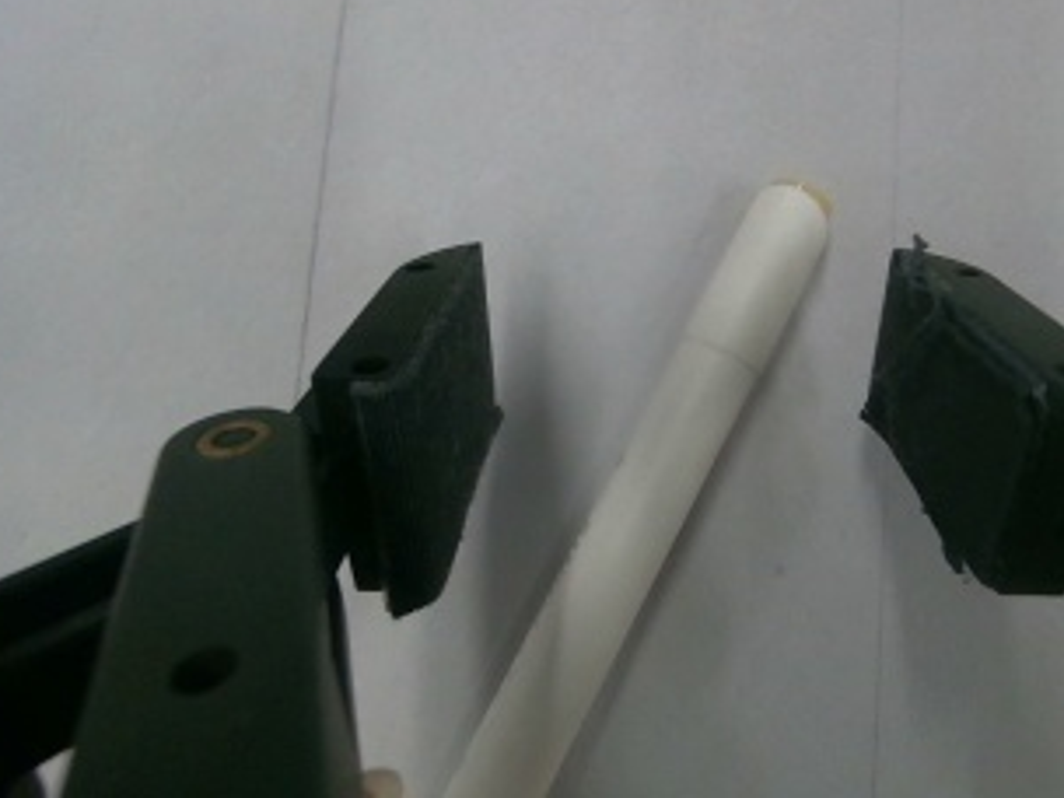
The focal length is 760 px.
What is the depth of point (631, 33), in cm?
12.4
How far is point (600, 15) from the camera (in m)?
0.124
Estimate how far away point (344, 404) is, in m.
0.075
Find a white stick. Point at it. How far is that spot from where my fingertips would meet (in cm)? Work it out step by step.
Where the fingertips would meet: pixel (666, 345), depth ≈ 10.8 cm
White stick: pixel (568, 649), depth ≈ 10.5 cm
Forward = object depth − fingertip depth = 10.5 − 10.8 = -0.3 cm
Right of the fingertips ≈ -1.4 cm
Down from the fingertips ≈ 4.2 cm
Straight-line distance = √(forward² + right² + down²) = √((-0.3)² + (-1.4)² + 4.2²) = 4.4 cm
